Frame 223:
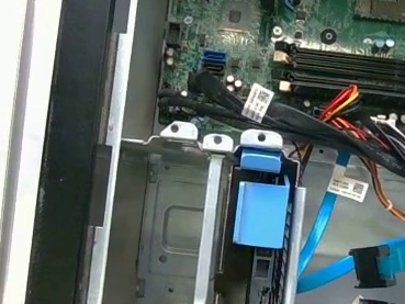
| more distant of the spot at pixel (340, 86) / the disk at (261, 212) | the spot at pixel (340, 86) |
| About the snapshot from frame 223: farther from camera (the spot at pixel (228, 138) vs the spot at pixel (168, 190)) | the spot at pixel (168, 190) |
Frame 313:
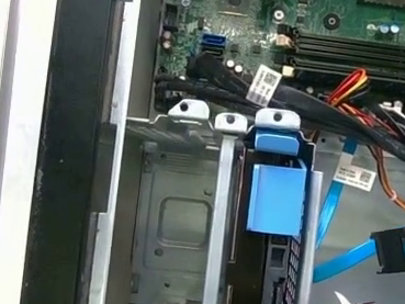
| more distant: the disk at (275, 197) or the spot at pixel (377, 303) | the spot at pixel (377, 303) |
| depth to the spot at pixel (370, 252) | 8 inches |
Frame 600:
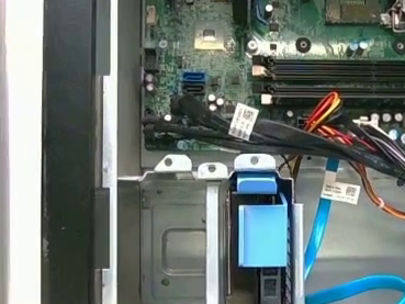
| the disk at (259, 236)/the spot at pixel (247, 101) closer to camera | the disk at (259, 236) |
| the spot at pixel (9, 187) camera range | 14 inches |
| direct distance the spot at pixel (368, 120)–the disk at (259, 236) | 6 inches |
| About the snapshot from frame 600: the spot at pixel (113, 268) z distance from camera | 7 inches |
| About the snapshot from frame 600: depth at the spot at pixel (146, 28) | 13 inches |
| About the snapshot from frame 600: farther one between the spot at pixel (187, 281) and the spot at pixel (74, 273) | the spot at pixel (187, 281) |
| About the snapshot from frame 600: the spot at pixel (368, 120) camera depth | 12 inches |
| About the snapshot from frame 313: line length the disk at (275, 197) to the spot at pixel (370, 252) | 3 inches |
